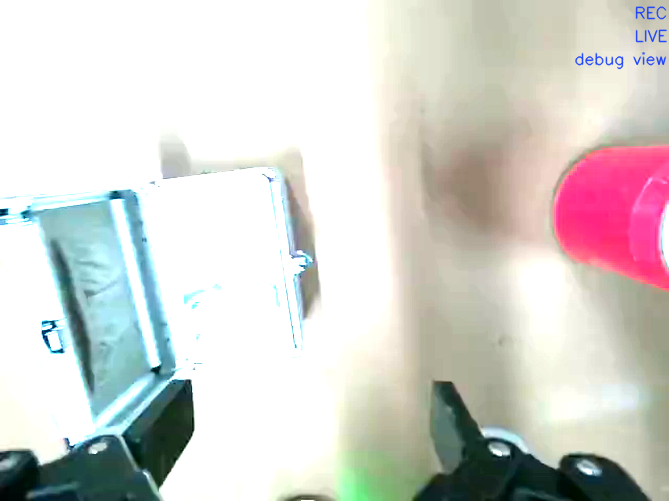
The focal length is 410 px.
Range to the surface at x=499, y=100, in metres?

The depth is 0.598 m.

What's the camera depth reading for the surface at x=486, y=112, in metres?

Around 0.601 m.

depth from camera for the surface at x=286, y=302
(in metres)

It's about 0.532 m away.

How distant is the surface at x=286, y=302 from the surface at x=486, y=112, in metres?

The distance is about 0.404 m.

